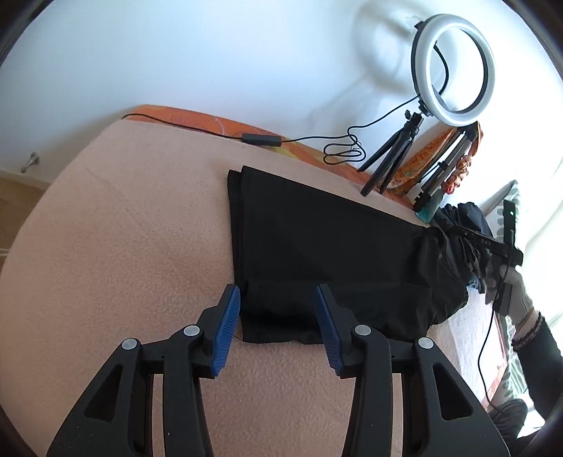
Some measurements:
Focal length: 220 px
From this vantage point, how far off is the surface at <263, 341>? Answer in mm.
156mm

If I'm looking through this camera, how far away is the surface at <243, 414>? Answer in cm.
11.4cm

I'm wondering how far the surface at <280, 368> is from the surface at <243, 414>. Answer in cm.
5.0cm

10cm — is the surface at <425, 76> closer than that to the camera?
No

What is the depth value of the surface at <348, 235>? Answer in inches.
11.3in

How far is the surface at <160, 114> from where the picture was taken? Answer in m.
0.329m

